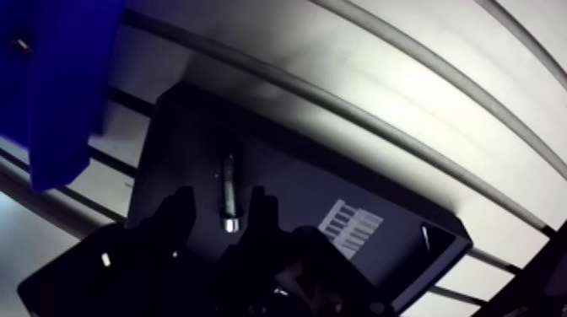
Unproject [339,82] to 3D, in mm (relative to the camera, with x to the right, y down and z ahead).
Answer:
(32, -46, 170)

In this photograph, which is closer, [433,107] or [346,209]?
[433,107]

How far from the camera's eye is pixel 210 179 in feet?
0.65

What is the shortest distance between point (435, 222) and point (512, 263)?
0.14 m

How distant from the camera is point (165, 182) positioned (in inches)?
7.94

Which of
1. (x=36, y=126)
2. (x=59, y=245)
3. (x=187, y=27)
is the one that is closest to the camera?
(x=36, y=126)

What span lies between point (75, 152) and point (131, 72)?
60mm

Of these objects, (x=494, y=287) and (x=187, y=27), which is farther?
(x=494, y=287)

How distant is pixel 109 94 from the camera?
0.18 m

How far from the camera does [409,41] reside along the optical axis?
161mm

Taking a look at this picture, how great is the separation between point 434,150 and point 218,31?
5.78 inches

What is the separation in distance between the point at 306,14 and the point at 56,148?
0.15m

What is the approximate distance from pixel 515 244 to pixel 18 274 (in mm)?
529

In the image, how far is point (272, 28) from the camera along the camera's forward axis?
0.16 m

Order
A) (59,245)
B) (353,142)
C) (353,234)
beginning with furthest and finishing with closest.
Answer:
(59,245) > (353,234) > (353,142)

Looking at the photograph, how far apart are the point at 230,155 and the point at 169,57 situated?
6.7 cm

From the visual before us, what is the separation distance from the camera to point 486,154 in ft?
0.60

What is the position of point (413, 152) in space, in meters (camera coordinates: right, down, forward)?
(0.085, -0.010, 0.193)

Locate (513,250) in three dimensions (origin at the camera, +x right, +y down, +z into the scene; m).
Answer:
(0.205, 0.074, 0.223)

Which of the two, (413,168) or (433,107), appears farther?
(413,168)

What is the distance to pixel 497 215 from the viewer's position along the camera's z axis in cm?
20.6

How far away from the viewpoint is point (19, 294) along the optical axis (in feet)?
0.27

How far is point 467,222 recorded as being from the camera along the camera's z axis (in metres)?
0.21
